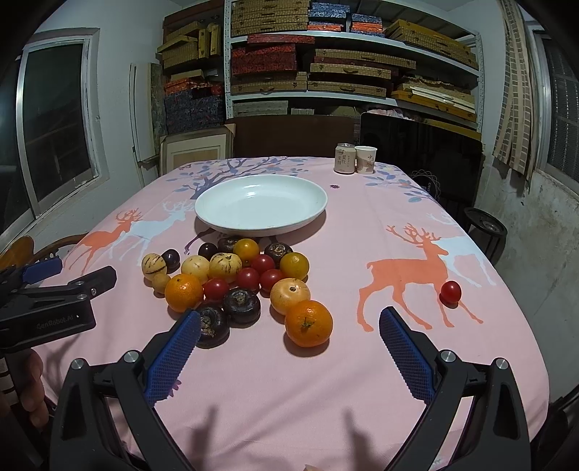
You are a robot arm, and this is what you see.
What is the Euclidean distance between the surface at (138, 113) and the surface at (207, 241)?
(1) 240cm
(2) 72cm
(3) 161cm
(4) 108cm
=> (3) 161cm
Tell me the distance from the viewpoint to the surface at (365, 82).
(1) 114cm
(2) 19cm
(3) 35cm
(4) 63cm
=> (1) 114cm
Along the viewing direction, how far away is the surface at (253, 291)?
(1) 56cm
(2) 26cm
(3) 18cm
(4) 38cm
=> (2) 26cm
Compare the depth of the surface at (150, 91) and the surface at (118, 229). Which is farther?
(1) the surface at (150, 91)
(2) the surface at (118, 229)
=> (1) the surface at (150, 91)
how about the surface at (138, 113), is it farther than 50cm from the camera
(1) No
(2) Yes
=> (2) Yes
